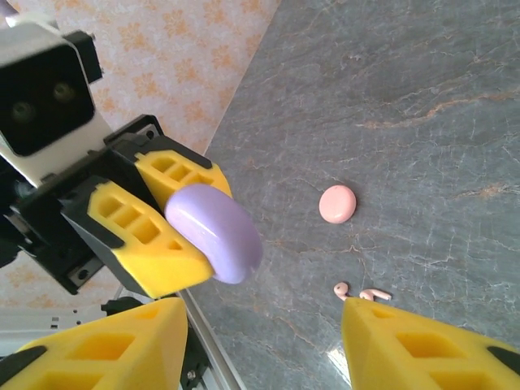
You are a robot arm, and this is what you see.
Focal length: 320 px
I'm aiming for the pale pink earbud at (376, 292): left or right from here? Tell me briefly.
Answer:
Looks like right.
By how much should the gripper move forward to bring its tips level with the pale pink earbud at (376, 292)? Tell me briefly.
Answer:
About 190mm, forward only.
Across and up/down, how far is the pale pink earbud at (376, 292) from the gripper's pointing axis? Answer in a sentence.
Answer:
The gripper should go 121mm right and 172mm down.
